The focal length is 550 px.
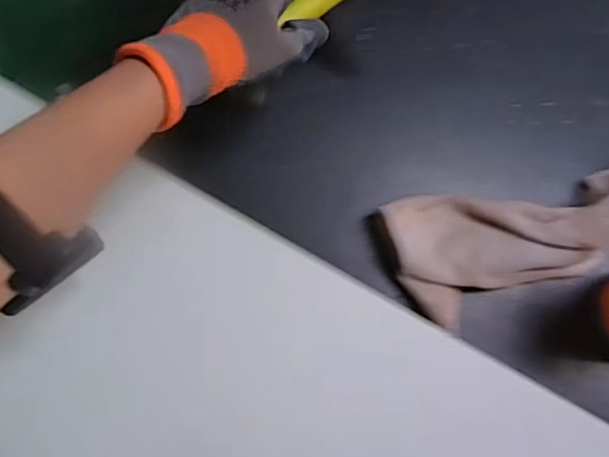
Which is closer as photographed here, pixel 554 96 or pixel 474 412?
pixel 474 412

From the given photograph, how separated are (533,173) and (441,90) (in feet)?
0.37

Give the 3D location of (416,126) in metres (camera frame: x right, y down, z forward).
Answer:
(0.104, -0.099, 0.522)

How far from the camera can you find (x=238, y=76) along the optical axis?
343mm

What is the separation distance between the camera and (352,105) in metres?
0.52

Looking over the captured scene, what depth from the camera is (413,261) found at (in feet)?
1.50

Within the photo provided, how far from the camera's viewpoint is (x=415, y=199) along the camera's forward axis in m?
0.47

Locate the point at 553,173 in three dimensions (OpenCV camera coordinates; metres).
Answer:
(0.226, -0.053, 0.528)

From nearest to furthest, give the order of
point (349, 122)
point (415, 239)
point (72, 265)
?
point (72, 265)
point (415, 239)
point (349, 122)

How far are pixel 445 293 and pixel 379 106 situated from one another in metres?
0.18

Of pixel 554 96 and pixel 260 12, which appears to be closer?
pixel 260 12

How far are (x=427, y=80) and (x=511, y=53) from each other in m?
0.10

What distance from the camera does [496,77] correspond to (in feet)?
1.81

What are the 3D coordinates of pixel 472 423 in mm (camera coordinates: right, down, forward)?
(129, 150, 464)

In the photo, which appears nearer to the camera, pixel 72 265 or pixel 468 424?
pixel 72 265

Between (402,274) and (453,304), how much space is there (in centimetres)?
4.6

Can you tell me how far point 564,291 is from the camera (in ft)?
1.61

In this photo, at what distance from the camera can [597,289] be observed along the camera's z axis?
1.601 feet

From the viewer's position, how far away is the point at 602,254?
0.49 meters

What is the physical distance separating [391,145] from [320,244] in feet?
0.39

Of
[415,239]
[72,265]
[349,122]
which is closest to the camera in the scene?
[72,265]

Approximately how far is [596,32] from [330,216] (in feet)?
1.13

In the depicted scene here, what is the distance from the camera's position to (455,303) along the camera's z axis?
46.6 cm
